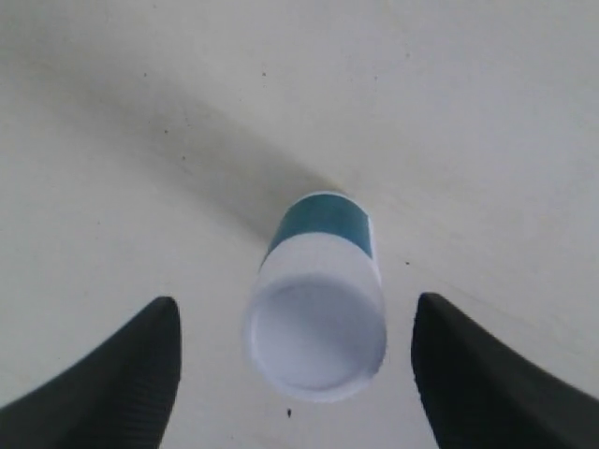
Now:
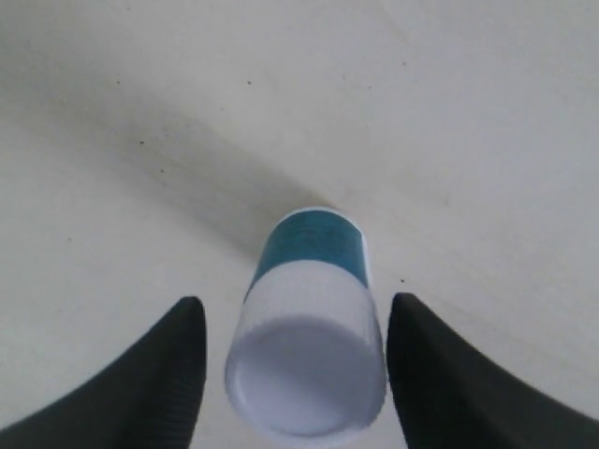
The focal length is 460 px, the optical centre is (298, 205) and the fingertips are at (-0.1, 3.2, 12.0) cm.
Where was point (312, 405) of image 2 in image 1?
[320, 358]
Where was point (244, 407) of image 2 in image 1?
[259, 357]
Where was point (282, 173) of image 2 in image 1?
[294, 159]
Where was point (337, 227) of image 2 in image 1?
[345, 208]
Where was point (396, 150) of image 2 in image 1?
[400, 139]
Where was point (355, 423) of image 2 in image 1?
[360, 375]
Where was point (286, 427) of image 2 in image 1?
[297, 378]
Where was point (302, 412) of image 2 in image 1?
[312, 365]
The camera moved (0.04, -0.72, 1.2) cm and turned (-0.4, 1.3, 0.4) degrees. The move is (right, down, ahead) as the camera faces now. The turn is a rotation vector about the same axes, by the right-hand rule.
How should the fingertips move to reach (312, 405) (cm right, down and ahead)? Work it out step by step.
Same point in image 1: (320, 358)
Lens distortion: small
Corrected for the turn = (320, 358) rotated by (0.4, -1.3, -0.4) degrees = (311, 354)
Parallax in y = 354 - 405 = -51 px
Pixels from centre = 354 - 205 = 149 px
Depth = (focal length · move down - pixels from centre · move ahead) / parallax = (460 · (-0.72) - 149 · 1.2) / (-51) = (-331.2 - 178.8) / (-51) = -510 / (-51) = 10.0 cm
Right of the camera = (x - centre x) · depth / focal length = (312 - 298) · 10.0 / 460 = 0.3 cm
Down from the camera = (y - centre y) · depth / focal length = (405 - 205) · 10.0 / 460 = 4.3 cm
Offset = (right, down, depth) - fingertips = (0.3, 4.3, 10.0) - (-0.1, 3.2, 12.0) = (0.4, 1.1, -2.0) cm
Would the fingertips close on that exact spot? yes
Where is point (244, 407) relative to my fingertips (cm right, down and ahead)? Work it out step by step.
Same point in image 1: (259, 357)
Lens distortion: small
Corrected for the turn = (259, 357) rotated by (0.4, -1.3, -0.4) degrees = (250, 354)
Parallax in y = 354 - 407 = -53 px
Pixels from centre = 354 - 205 = 149 px
Depth = (focal length · move down - pixels from centre · move ahead) / parallax = (460 · (-0.72) - 149 · 1.2) / (-53) = (-331.2 - 178.8) / (-53) = -510 / (-53) = 9.6 cm
Right of the camera = (x - centre x) · depth / focal length = (244 - 298) · 9.6 / 460 = -1.1 cm
Down from the camera = (y - centre y) · depth / focal length = (407 - 205) · 9.6 / 460 = 4.2 cm
Offset = (right, down, depth) - fingertips = (-1.1, 4.2, 9.6) - (-0.1, 3.2, 12.0) = (-1.0, 1.0, -2.4) cm
Would the fingertips close on that exact spot? maybe
